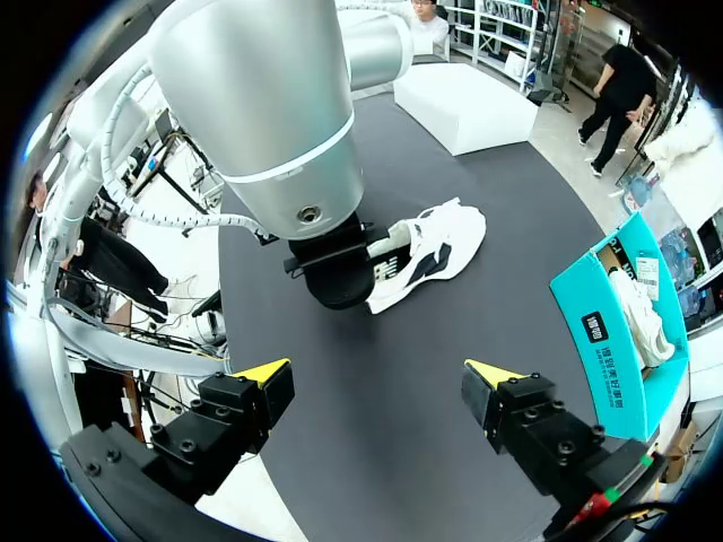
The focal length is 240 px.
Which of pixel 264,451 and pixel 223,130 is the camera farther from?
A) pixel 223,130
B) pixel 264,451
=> B) pixel 264,451
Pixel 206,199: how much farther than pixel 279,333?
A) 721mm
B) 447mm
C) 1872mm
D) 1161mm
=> D) 1161mm
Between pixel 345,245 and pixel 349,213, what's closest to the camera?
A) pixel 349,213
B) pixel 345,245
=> A) pixel 349,213
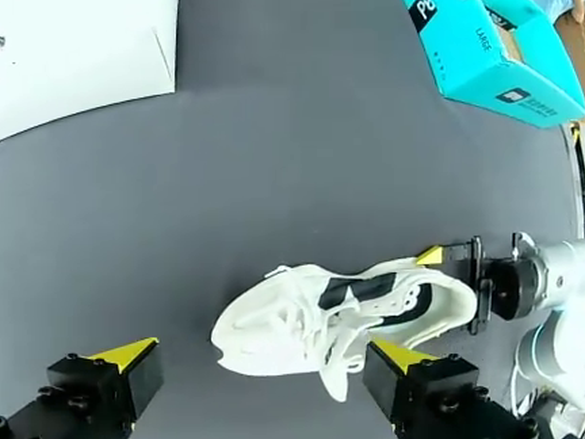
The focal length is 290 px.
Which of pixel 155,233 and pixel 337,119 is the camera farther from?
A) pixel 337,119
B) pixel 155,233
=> A) pixel 337,119
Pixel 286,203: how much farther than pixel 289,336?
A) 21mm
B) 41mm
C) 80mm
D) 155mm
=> C) 80mm
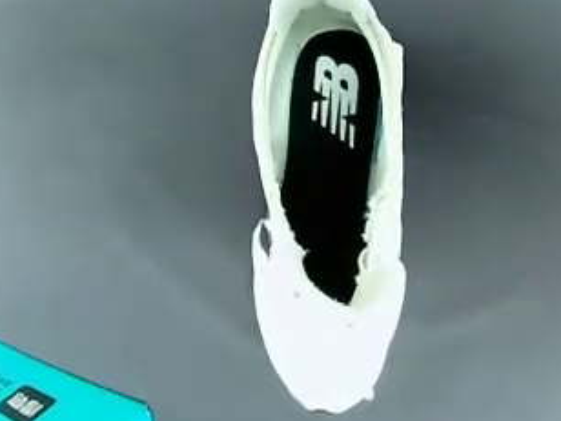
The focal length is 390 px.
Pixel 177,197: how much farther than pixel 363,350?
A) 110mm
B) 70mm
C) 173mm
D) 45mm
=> A) 110mm
